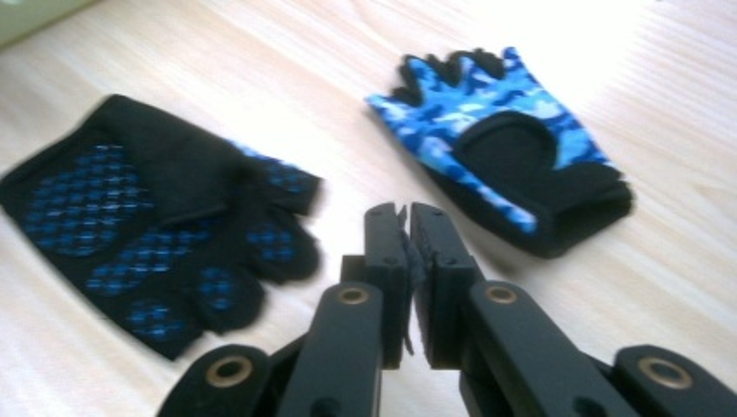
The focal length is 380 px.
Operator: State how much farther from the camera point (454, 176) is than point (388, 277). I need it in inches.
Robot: 3.2 inches
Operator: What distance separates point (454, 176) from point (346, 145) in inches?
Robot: 2.3 inches
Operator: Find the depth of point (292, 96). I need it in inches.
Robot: 7.9 inches
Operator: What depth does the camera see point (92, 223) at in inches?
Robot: 5.9 inches
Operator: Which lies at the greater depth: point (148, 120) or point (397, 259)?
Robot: point (148, 120)
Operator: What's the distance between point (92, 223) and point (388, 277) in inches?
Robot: 5.4 inches
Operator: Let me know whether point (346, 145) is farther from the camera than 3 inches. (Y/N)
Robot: Y
